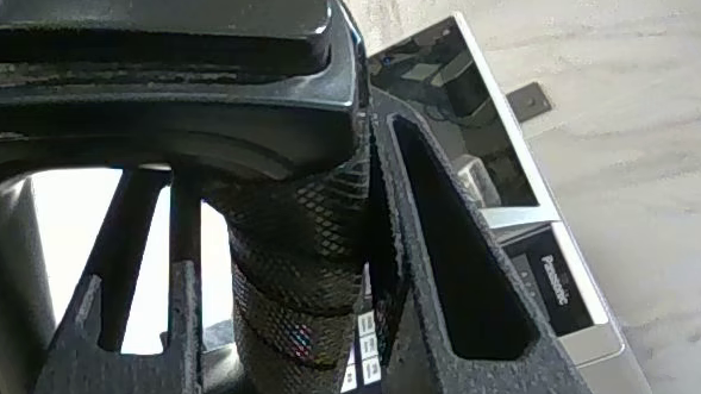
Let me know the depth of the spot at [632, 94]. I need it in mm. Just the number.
1202
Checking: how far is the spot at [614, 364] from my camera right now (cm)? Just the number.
51.4
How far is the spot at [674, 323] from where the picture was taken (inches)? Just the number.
35.9
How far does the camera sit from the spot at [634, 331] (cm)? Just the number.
92.1
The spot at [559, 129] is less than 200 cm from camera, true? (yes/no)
Yes
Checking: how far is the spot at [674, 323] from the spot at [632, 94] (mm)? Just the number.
413
